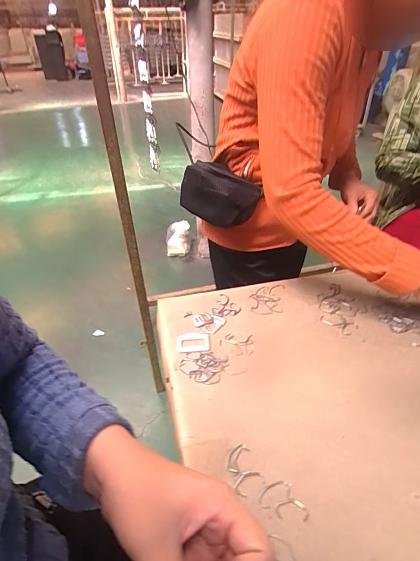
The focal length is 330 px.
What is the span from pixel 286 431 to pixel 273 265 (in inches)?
15.80

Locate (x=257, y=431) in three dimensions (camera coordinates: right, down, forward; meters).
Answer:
(0.060, 0.190, 0.419)

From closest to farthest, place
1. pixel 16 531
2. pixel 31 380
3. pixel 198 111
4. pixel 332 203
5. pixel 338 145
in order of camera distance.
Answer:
1. pixel 16 531
2. pixel 31 380
3. pixel 332 203
4. pixel 338 145
5. pixel 198 111

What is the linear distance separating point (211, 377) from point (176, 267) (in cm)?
165.9

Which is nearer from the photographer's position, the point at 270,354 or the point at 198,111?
the point at 270,354

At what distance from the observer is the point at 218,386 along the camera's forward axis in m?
0.470

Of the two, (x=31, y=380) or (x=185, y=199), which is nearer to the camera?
(x=31, y=380)

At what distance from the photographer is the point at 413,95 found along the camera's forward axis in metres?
0.924

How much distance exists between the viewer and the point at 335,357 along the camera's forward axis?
20.19 inches

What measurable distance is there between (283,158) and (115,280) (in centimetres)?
162.1

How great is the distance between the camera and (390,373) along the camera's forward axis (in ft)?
1.592

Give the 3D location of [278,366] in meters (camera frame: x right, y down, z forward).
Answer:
(0.102, 0.128, 0.500)

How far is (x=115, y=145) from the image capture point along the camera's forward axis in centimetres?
76.0

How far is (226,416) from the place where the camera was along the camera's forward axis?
43.4 cm

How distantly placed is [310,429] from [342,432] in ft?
0.127

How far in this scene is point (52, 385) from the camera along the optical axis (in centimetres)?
29.5

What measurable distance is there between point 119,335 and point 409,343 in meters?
1.325

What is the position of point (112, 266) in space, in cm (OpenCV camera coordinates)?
(-60.9, -8.9, 208.9)

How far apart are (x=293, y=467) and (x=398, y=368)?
8.99 inches

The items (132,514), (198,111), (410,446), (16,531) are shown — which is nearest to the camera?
(132,514)

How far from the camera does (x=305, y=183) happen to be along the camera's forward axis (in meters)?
0.480

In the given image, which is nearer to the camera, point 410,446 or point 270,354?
point 410,446

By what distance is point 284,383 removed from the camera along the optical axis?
47.8 centimetres
